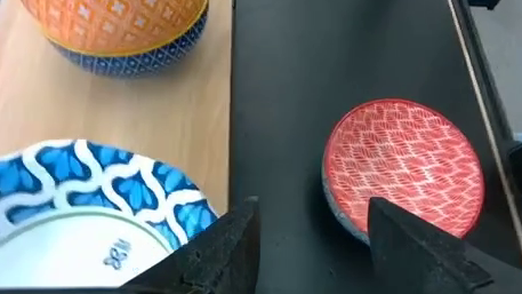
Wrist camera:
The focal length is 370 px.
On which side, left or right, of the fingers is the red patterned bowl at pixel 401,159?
right

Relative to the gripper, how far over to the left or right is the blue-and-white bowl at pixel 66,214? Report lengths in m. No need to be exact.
left by 0.14 metres

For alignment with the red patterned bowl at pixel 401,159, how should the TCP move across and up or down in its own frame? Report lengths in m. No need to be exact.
right by 0.09 metres, down by 0.06 metres

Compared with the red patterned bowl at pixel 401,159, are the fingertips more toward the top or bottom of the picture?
bottom

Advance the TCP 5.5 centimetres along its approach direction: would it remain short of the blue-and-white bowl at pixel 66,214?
yes

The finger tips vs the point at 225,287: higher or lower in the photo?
higher

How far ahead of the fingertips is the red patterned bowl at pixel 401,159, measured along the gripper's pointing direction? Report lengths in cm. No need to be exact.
20 centimetres

